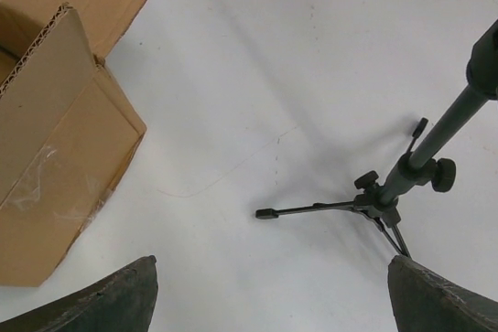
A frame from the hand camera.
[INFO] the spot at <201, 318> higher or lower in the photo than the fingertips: lower
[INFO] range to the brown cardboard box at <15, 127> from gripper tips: 7.7 inches
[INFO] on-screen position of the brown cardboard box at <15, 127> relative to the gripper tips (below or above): above
